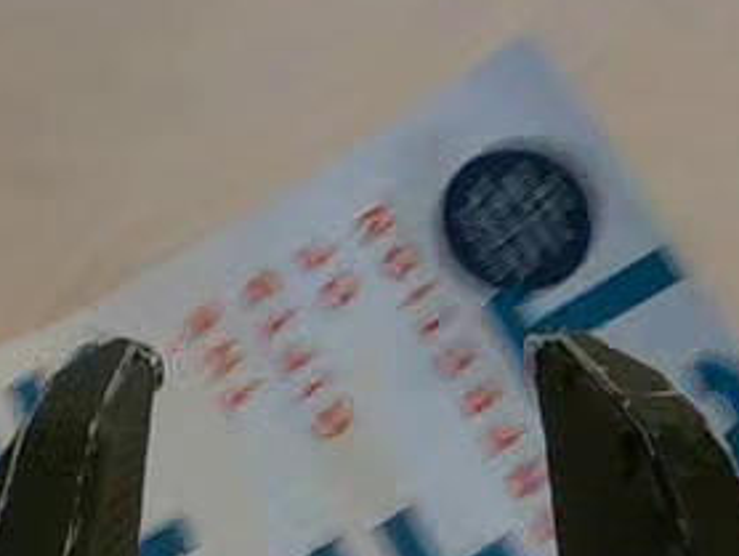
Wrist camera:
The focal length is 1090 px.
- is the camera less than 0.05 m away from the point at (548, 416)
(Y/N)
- N.
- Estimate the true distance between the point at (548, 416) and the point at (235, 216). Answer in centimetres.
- My estimate is 23.6 cm.
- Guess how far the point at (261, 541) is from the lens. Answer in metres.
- 0.233 m.
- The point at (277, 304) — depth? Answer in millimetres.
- The point at (277, 304) sits about 250 mm away.
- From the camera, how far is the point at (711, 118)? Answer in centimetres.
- That's 33.1 cm.
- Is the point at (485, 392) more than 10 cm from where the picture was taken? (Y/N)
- Y.
